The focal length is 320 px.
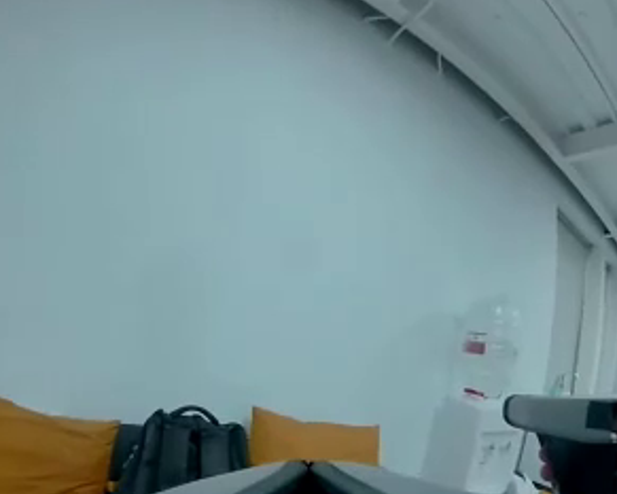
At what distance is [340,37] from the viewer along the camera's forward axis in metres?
1.502

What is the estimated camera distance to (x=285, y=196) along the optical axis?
4.049 ft

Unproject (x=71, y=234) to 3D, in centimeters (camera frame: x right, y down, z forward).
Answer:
(-73.3, -6.3, 87.4)

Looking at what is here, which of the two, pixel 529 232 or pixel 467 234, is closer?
pixel 467 234

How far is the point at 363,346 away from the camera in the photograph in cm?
128.7

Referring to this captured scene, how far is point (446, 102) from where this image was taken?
5.911 feet

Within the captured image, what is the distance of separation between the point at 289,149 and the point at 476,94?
1.538 meters

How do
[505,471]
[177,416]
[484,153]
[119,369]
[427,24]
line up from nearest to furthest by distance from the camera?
1. [177,416]
2. [119,369]
3. [505,471]
4. [427,24]
5. [484,153]

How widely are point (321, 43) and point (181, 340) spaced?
143.3cm

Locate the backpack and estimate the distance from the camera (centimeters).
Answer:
(181, 452), 64.5 centimeters

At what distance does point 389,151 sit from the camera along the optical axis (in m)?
1.515

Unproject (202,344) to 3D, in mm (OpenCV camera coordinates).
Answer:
(-359, 320, 1008)

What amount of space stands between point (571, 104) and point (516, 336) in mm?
1838

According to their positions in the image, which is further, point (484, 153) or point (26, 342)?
point (484, 153)

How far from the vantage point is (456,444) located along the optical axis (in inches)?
47.79

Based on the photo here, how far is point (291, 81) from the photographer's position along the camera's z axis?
133.1 centimetres

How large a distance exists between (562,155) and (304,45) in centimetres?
213.3

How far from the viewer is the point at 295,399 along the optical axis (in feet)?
3.657
